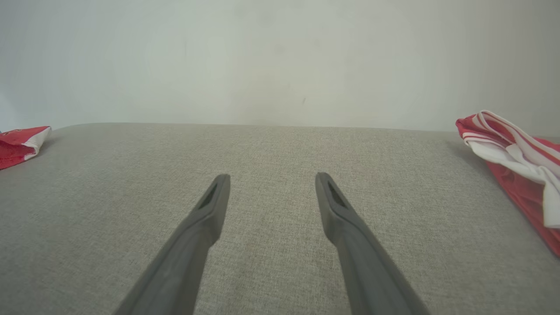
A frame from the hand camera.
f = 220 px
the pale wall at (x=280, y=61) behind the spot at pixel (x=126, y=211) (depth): 25.8 centimetres
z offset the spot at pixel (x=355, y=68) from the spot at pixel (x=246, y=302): 29.6 centimetres
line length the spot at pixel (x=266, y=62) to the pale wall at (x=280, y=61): 3.0 centimetres
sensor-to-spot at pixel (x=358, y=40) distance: 39.2 centimetres
